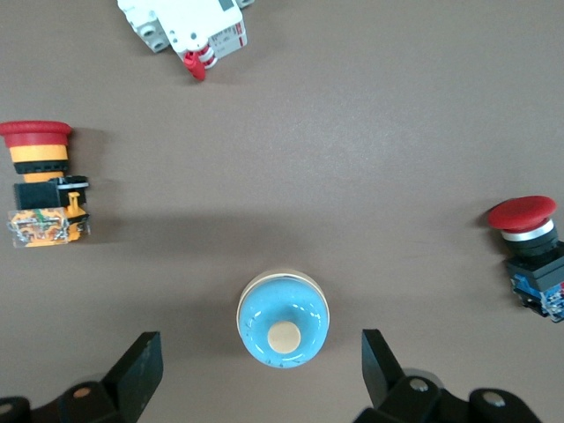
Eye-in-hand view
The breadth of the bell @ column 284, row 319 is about 60 millimetres.
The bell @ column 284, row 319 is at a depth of 207 millimetres.
